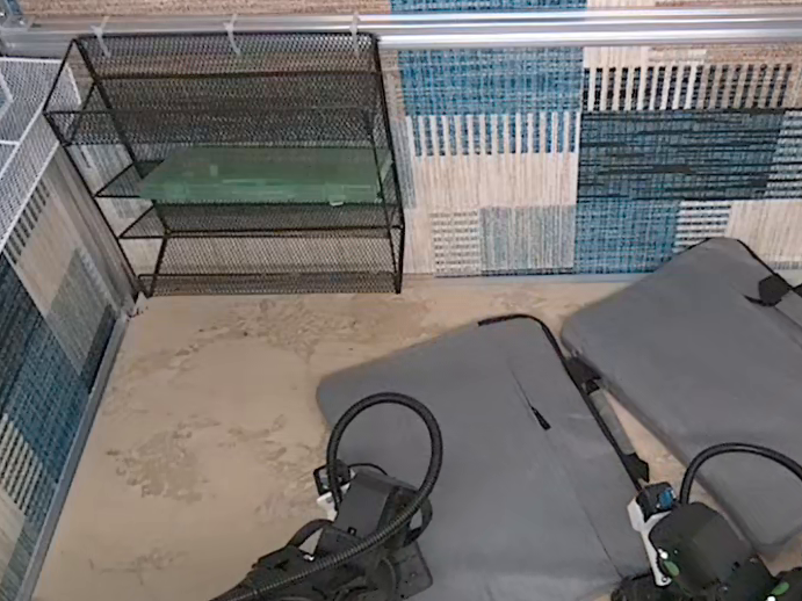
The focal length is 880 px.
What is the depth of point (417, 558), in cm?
83.7
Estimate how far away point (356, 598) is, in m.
0.667
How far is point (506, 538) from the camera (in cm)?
93.9
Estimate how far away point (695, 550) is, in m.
0.717
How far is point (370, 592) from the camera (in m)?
0.689
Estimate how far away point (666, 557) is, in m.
0.740
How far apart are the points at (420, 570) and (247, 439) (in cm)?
35.0
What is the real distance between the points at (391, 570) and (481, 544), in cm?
15.9
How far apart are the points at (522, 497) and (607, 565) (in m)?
0.125
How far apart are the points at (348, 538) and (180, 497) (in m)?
0.398
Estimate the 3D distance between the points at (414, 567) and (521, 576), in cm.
12.8
